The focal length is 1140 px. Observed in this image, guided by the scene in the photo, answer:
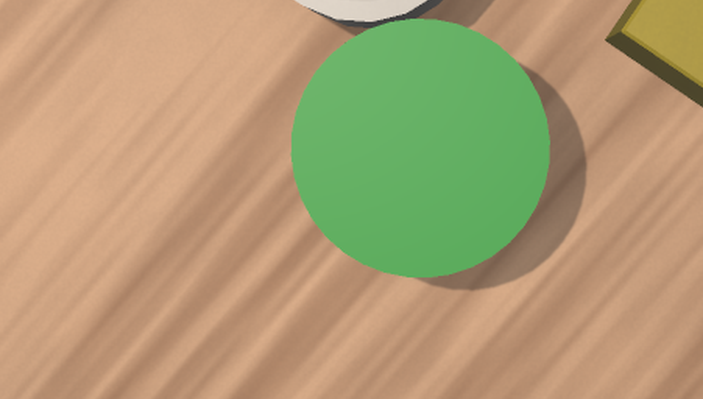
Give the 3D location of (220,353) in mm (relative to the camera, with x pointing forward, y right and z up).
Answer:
(267, -30, -35)

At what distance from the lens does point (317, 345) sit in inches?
10.42

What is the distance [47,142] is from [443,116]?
94 millimetres

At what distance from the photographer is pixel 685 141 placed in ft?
0.82

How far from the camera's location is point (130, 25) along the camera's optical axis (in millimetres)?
264

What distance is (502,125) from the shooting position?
232 mm

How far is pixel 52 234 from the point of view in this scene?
26.9 centimetres

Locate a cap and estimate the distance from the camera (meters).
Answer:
[420, 148], 0.234 meters

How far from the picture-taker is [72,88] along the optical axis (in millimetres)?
266

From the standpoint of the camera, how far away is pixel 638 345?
25.6 cm

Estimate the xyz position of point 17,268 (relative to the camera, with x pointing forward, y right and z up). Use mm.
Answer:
(271, -76, -16)

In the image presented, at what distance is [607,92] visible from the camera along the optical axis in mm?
253
